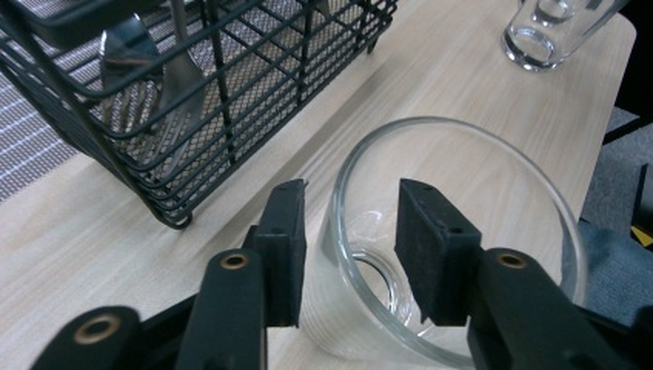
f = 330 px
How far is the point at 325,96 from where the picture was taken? 23.6 centimeters.
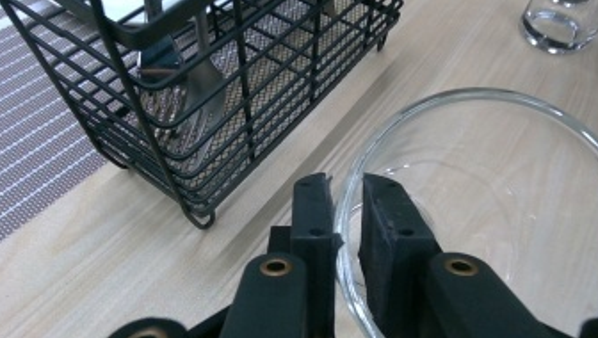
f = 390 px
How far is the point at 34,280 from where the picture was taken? 18.9 centimeters.
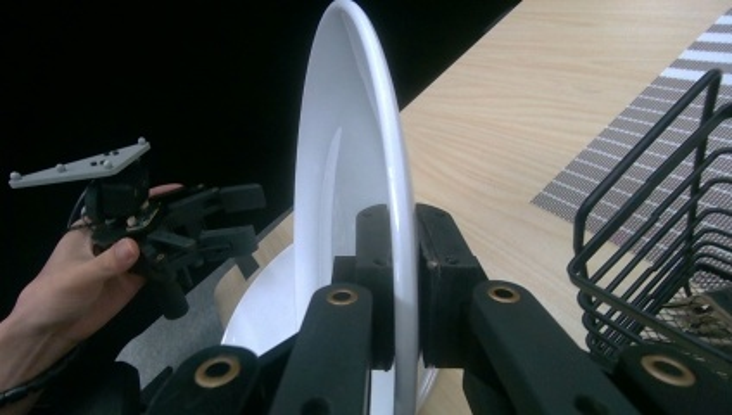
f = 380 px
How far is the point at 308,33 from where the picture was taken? 109.9 centimeters.
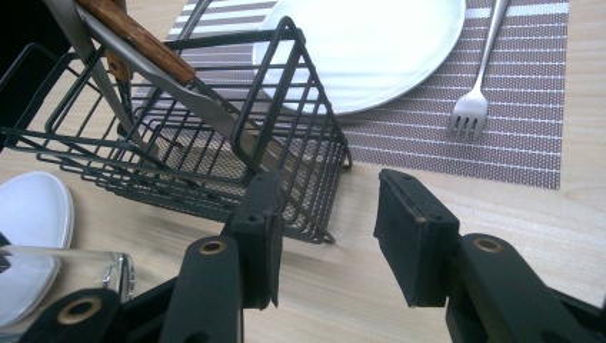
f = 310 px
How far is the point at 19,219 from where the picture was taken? 36.2 centimeters.
